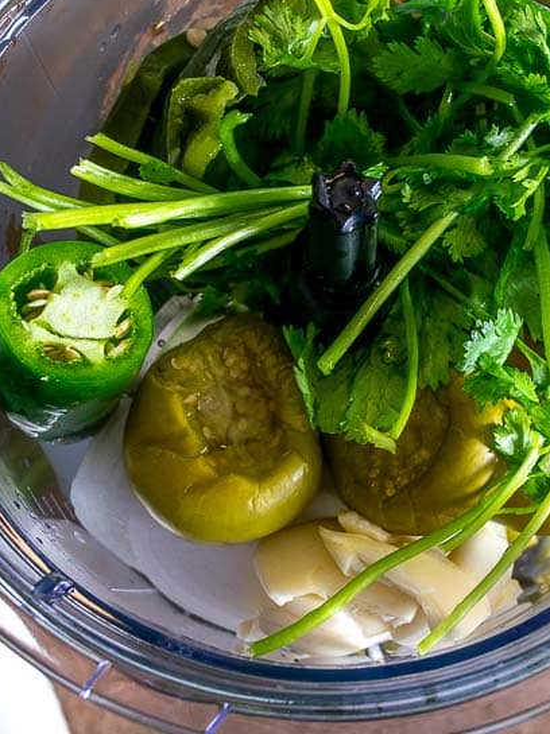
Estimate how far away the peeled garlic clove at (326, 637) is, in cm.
31.2
